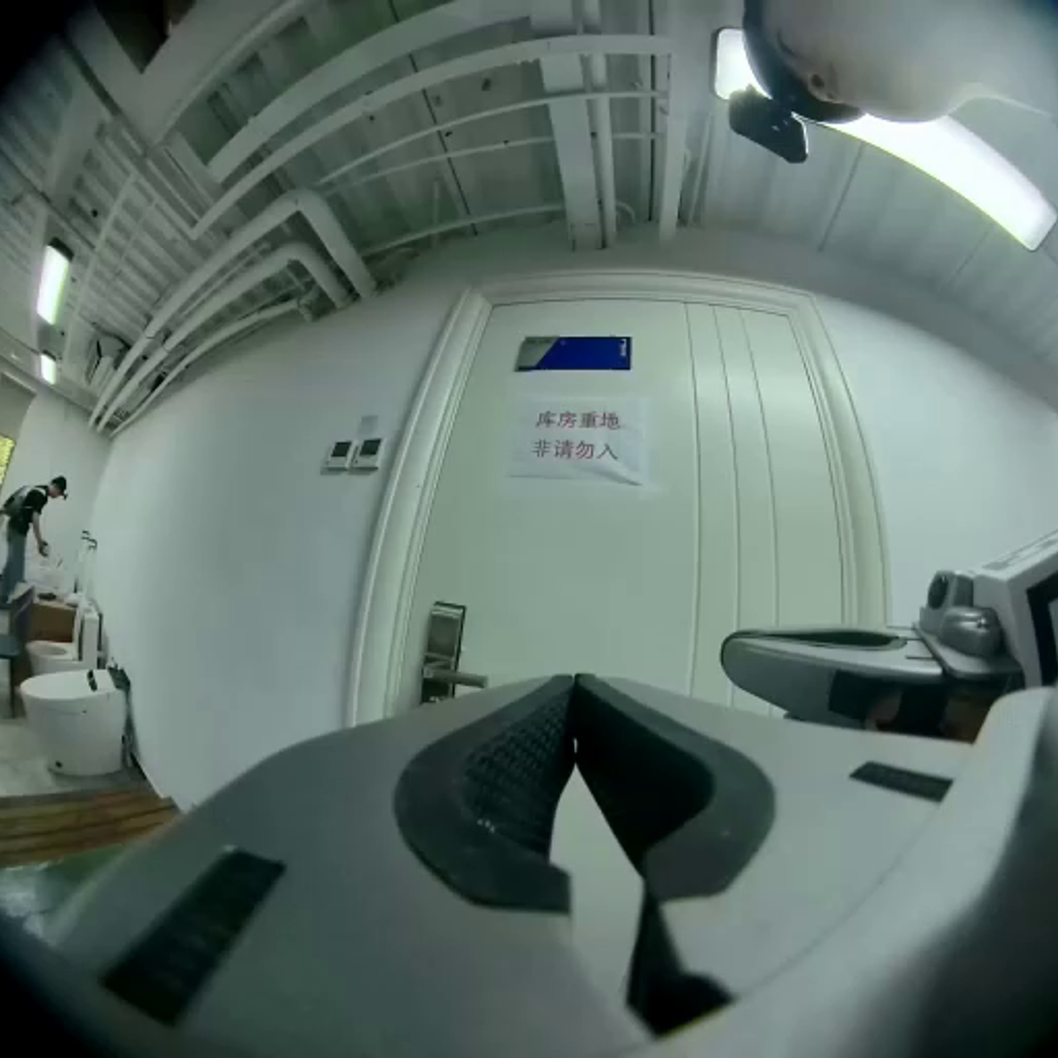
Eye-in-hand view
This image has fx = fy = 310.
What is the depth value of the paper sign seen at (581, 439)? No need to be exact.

65 cm.

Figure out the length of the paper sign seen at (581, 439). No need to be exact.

29 cm.

